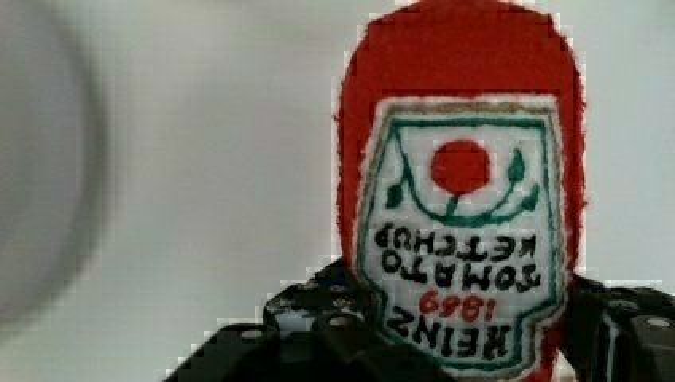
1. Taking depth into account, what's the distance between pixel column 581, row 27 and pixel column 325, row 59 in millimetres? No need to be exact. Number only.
122
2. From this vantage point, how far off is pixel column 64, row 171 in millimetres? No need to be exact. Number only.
242
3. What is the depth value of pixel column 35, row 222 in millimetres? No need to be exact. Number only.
240
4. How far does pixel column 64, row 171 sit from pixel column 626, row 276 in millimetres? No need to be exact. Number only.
268
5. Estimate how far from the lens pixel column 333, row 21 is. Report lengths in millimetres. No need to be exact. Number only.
242
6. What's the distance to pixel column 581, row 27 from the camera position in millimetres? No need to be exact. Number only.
233
